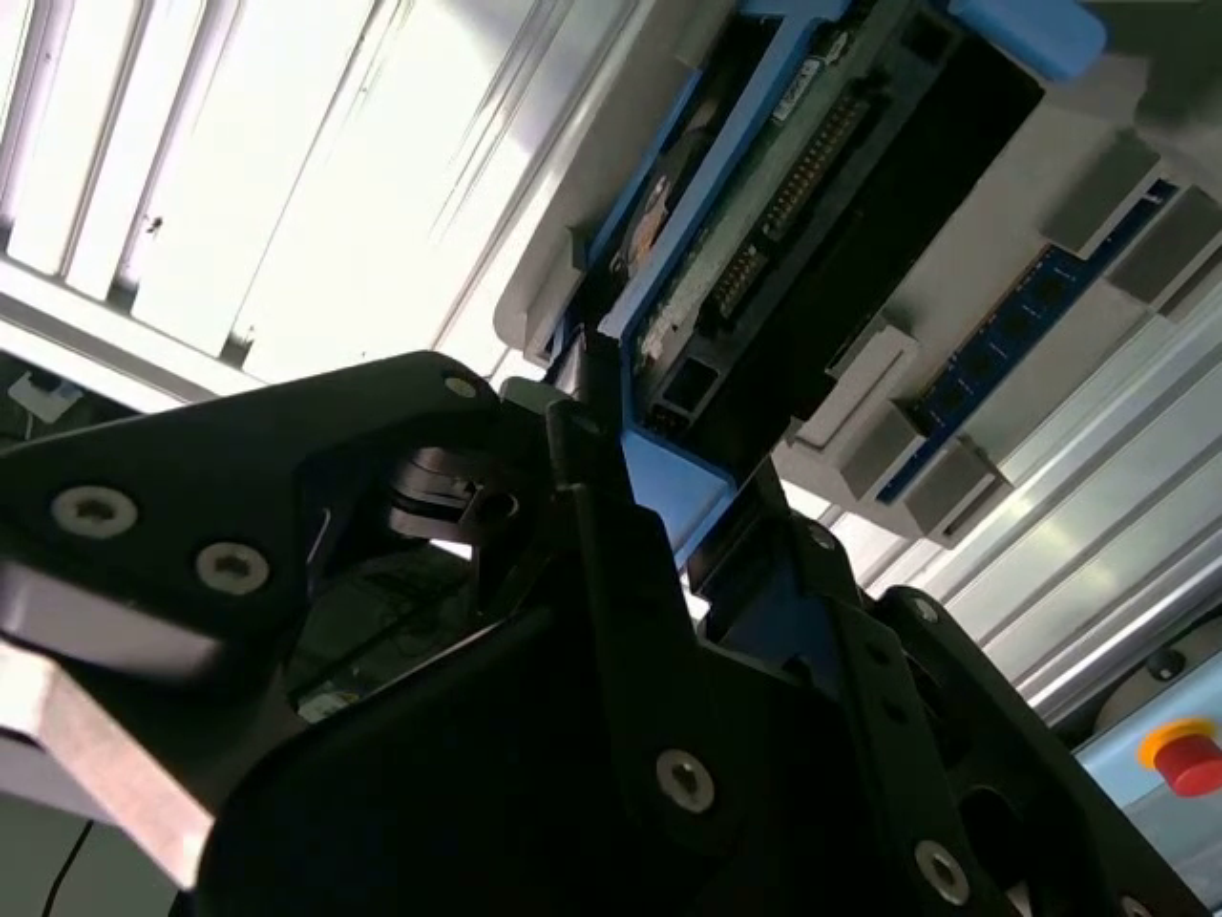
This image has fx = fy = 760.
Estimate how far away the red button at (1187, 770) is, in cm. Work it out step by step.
Real span ≈ 2.6 cm
Edges: (1187, 736), (1187, 795)
Apparent span = 795 − 736 = 59 px
Distance = focal length × real span ÷ apparent span = 760 × 2.6 ÷ 59 = 33.5 cm
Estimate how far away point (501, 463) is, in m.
0.109
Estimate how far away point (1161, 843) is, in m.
0.415
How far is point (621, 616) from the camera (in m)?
0.081
